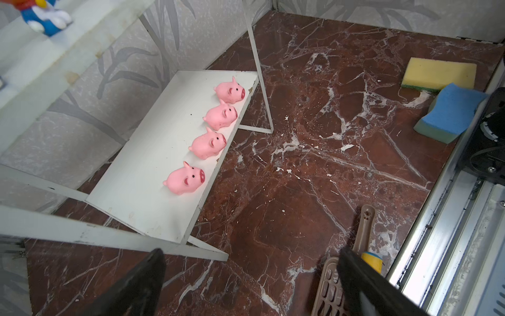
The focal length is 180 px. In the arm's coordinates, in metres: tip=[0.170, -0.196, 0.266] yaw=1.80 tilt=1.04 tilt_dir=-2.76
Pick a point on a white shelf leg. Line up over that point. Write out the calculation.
White shelf leg: at (81, 232)
Going straight down, the gripper lands at: (287, 270)
Gap right in the picture: about -0.112 m
Gap up in the picture: about 0.017 m
Picture right, in the arm's axes = (cos(yaw), sin(yaw)) = (cos(1.80), sin(1.80)) = (-0.227, 0.974)
Picture up, in the arm's axes = (-sin(yaw), cos(yaw)) = (-0.974, -0.227)
Move = gap right * picture right + gap up * picture up = -0.112 * (-0.227, 0.974) + 0.017 * (-0.974, -0.227) = (0.009, -0.113) m
Target = tip + move = (0.170, -0.196) + (0.009, -0.113) = (0.179, -0.309) m
Length of the move = sqrt(0.009^2 + (-0.113)^2) = 0.113 m
Lined up before moving (within 0.02 m)? 0.113 >= 0.02, so no
